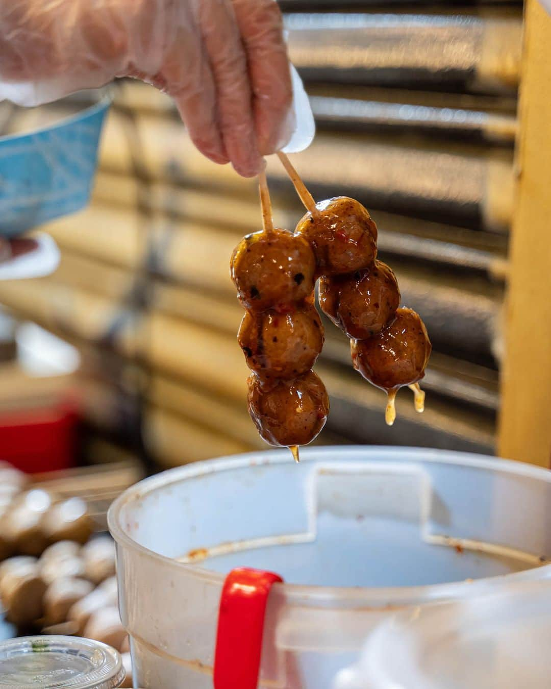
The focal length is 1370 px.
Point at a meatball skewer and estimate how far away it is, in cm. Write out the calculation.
Location: (279, 332)
Edge pixels: (263, 173), (296, 460)
Apparent size = sqrt((296 - 263)**2 + (460 - 173)**2) = 289 px
Real size ~ 11.2 cm
Distance from the camera = focal length * real size / apparent size = 1370 * 11.2 / 289 = 53.1 cm
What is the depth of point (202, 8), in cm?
56.9
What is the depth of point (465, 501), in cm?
63.6
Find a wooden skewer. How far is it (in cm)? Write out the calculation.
Location: (265, 202)
Edge pixels: (263, 170), (269, 231)
Apparent size = sqrt((269 - 263)**2 + (231 - 170)**2) = 61 px
Real size ~ 2.4 cm
Distance from the camera = focal length * real size / apparent size = 1370 * 2.4 / 61 = 53.9 cm
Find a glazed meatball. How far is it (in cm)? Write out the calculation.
Location: (273, 269)
Edge pixels: (235, 284), (313, 254)
Apparent size = sqrt((313 - 235)**2 + (284 - 254)**2) = 84 px
Real size ~ 3.2 cm
Distance from the camera = focal length * real size / apparent size = 1370 * 3.2 / 84 = 52.2 cm
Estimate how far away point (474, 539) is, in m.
0.643
